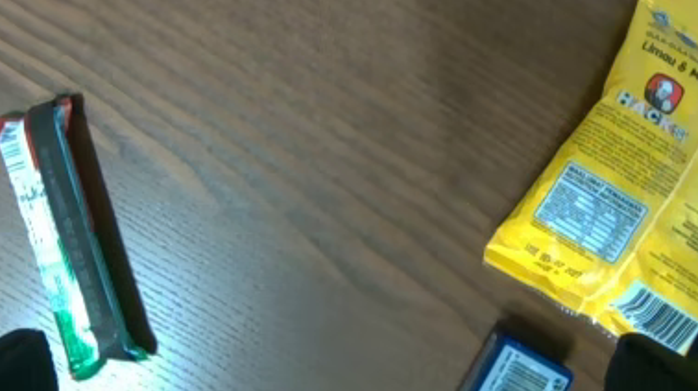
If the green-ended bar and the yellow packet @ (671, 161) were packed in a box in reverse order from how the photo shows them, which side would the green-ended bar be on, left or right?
Right.
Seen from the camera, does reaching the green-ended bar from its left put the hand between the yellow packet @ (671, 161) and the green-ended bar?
No.
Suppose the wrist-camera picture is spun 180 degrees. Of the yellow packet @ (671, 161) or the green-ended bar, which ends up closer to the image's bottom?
The yellow packet.
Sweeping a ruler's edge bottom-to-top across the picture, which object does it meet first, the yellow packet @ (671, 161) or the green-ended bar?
The green-ended bar.
